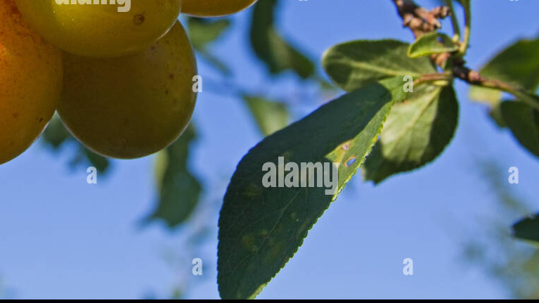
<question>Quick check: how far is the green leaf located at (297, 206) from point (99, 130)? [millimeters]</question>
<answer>38mm</answer>
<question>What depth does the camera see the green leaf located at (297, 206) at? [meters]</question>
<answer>0.22m</answer>
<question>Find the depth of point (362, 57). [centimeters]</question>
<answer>27cm</answer>
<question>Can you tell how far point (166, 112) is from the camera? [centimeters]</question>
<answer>22cm</answer>
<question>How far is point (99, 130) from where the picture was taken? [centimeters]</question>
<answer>22cm</answer>
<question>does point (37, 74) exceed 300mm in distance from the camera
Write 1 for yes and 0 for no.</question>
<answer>0</answer>
